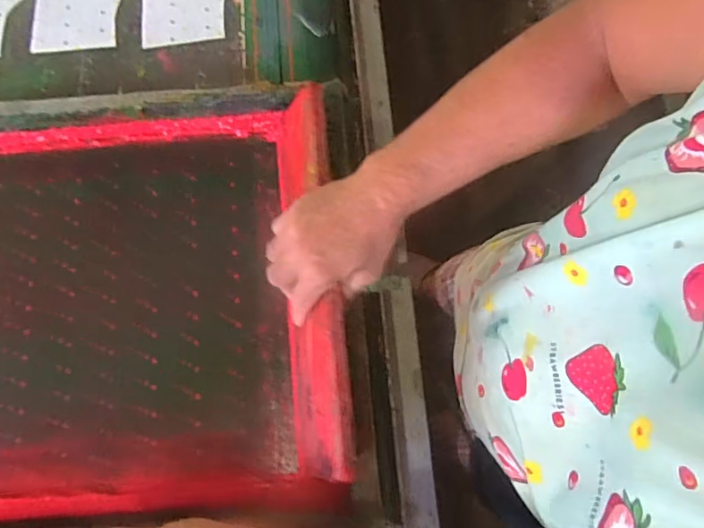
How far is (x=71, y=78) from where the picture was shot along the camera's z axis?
72.0cm

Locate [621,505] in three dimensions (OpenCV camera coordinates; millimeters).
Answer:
(151, 135, 281)

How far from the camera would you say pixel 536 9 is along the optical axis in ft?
5.847

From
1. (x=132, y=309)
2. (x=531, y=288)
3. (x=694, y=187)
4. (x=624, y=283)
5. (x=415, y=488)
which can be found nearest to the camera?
(x=694, y=187)

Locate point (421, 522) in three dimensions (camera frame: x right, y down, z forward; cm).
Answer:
(7.4, 27.1, 53.8)

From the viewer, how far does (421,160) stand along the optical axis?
435 millimetres

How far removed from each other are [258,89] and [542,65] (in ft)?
1.174

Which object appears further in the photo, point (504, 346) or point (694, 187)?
point (504, 346)

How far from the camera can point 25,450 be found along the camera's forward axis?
22.53 inches

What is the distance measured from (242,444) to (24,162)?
0.455 m

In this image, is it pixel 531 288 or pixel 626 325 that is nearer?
pixel 626 325

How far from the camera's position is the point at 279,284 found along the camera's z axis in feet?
1.711

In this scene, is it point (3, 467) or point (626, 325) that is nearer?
point (626, 325)

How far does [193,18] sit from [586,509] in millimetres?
735

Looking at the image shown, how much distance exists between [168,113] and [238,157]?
3.81 inches

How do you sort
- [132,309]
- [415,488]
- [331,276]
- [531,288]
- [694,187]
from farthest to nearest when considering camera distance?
[132,309]
[415,488]
[331,276]
[531,288]
[694,187]

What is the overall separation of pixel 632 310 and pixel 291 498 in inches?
15.47

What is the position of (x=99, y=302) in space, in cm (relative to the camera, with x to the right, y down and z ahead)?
(-28.9, 4.5, 60.9)

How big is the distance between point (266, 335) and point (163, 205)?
207 millimetres

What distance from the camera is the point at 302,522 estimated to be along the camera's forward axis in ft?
1.724

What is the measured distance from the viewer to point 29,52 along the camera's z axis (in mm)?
730

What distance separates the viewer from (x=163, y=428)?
0.566m

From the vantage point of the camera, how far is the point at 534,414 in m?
0.379
